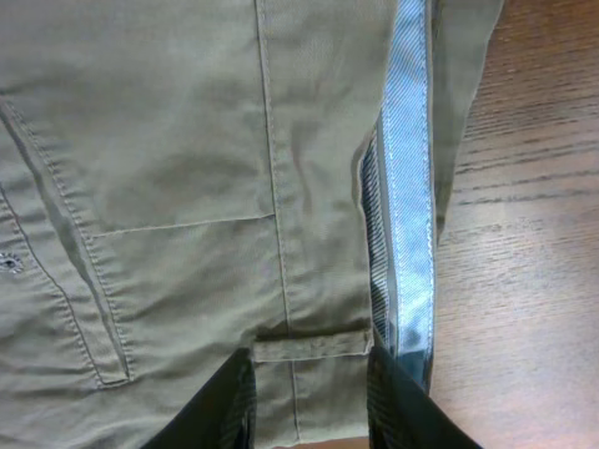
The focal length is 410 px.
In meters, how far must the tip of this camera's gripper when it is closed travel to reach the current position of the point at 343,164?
0.077

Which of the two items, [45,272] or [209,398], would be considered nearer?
[209,398]

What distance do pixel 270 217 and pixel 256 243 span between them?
1.3 centimetres

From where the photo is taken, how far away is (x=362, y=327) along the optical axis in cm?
17.9

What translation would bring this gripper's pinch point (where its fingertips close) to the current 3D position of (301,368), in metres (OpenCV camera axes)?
(-0.002, 0.033, 0.092)

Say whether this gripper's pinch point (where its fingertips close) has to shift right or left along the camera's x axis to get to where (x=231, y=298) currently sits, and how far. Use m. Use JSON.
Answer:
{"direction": "left", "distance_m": 0.031}

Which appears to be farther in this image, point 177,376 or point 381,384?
point 177,376

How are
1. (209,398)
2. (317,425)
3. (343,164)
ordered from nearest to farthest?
(209,398), (343,164), (317,425)

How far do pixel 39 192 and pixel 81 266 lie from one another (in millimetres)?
33

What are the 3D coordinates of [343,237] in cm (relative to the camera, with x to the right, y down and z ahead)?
(1.8, 0.5, 16.1)

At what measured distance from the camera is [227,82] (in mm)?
131

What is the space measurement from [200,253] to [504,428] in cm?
26.7

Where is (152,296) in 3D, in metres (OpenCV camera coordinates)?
(-0.061, 0.030, 0.170)

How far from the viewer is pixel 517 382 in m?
0.259

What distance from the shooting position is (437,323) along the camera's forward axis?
0.222 meters

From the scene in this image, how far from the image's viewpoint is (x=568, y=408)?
0.922 feet

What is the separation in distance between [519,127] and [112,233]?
0.166 meters

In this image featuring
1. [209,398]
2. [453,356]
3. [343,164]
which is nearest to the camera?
[209,398]

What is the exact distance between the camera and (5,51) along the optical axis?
0.125 meters

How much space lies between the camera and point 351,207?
0.509 feet

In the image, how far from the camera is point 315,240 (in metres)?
0.160

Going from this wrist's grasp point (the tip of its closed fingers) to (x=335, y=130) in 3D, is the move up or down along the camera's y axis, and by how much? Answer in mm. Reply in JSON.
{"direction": "up", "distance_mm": 67}

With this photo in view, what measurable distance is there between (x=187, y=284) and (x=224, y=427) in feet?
0.358

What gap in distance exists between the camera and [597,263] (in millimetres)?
205

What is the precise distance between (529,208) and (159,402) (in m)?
0.198

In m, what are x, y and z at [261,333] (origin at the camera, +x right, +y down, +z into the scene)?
(-0.017, 0.048, 0.179)
